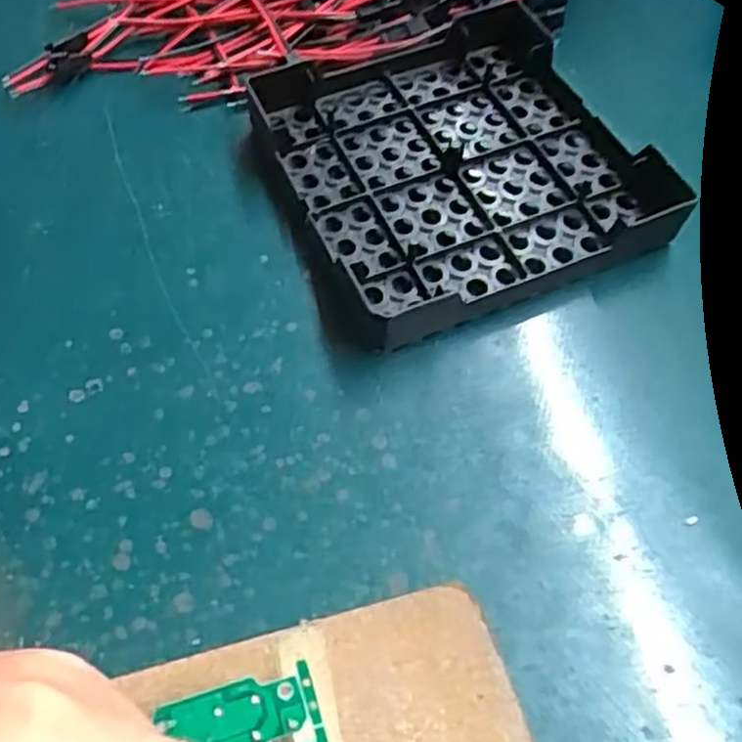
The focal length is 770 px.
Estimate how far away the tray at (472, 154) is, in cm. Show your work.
Edges: (333, 321), (689, 185)
Real size ≈ 13.5 cm
Size in pixels = √((689 - 333)² + (321 - 185)²) = 381 px
Depth = focal length · real size / size in pixels = 770 · 13.5 / 381 = 27.3 cm
